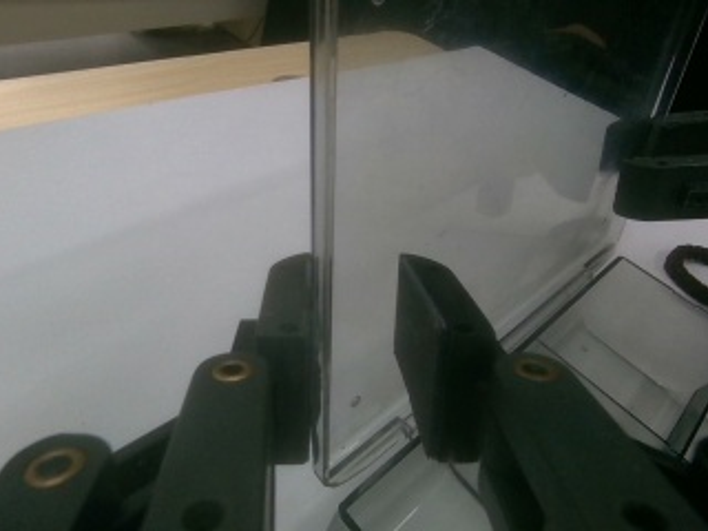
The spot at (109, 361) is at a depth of 17 cm.
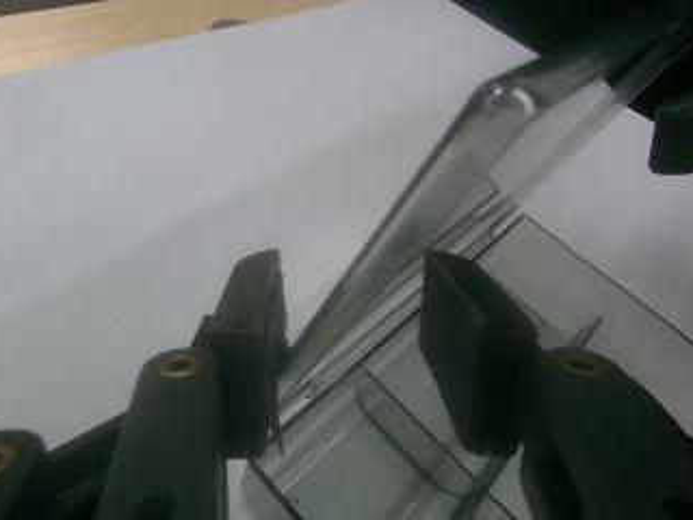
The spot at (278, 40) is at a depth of 37 cm.
